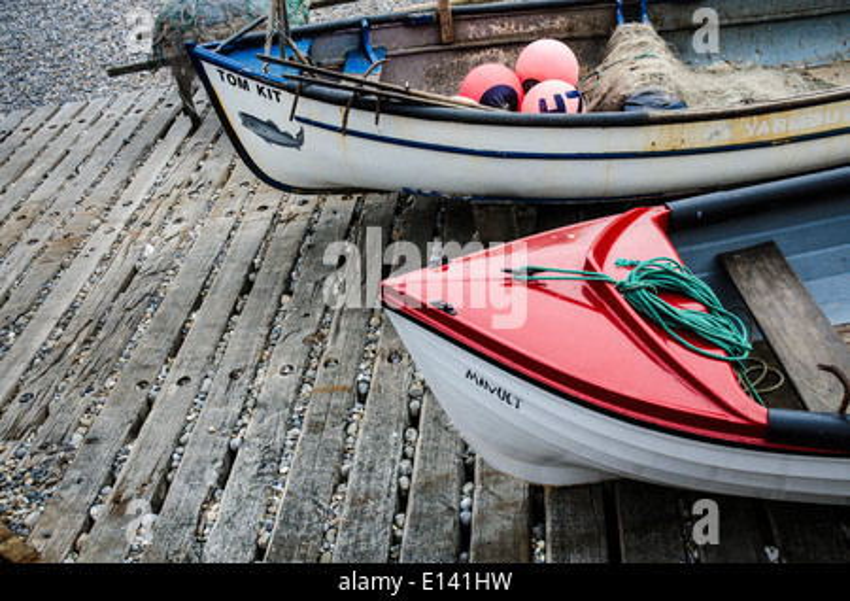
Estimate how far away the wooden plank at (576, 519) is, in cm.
275.0
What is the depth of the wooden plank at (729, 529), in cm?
263.5
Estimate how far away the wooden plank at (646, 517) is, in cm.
271.3
